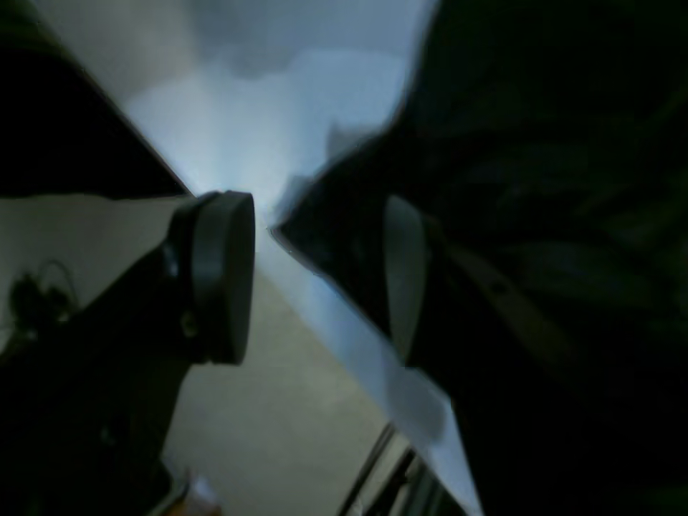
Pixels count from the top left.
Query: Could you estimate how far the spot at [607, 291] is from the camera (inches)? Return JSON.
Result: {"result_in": 6.0}
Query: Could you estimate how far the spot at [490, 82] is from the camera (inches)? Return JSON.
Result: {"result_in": 6.1}
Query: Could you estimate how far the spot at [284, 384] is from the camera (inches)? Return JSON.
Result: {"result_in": 46.4}
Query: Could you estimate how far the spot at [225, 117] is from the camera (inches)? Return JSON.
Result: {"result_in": 8.6}
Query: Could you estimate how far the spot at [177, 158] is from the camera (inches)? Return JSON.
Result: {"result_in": 9.5}
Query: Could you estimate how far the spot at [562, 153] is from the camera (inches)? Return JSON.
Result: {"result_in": 6.0}
